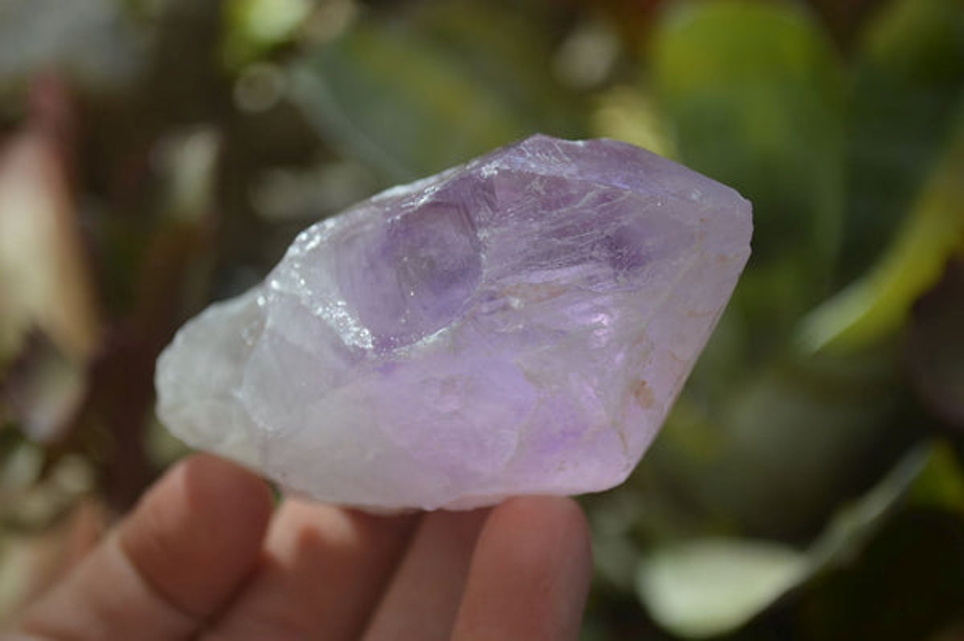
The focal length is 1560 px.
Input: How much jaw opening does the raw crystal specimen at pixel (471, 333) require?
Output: 4.1cm
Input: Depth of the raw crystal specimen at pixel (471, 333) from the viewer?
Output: 19.0cm
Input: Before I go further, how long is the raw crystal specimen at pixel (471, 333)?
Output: 7.6cm
